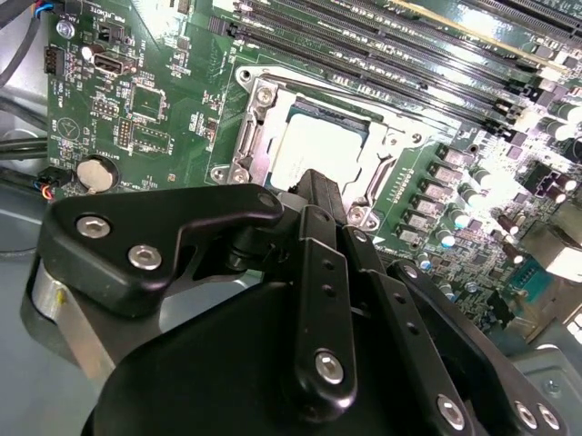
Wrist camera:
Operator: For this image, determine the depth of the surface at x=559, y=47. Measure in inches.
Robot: 6.6 in from the camera.
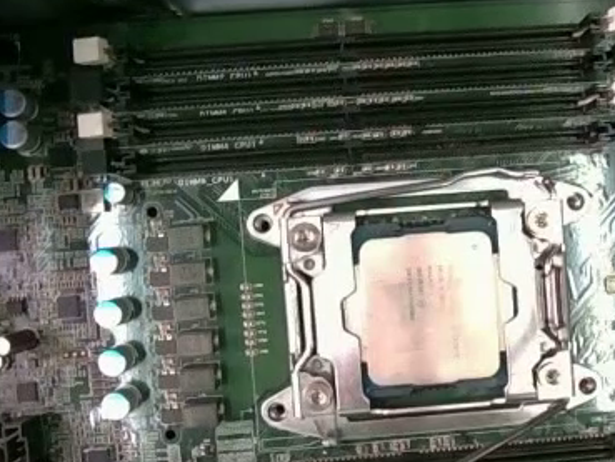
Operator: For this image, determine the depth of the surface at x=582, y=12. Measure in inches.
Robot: 7.7 in from the camera.
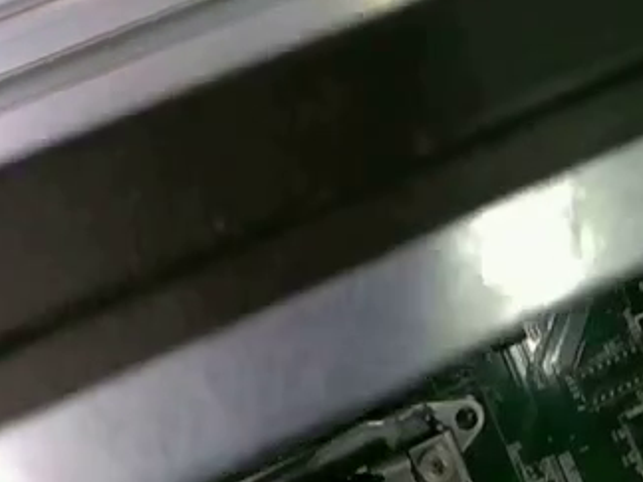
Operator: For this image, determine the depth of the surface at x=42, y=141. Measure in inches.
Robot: 7.9 in from the camera.
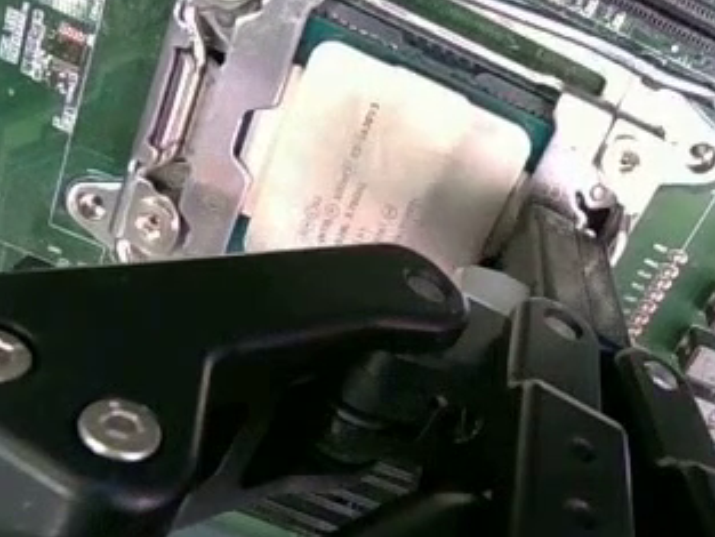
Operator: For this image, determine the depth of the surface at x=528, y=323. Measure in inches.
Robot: 4.7 in from the camera.
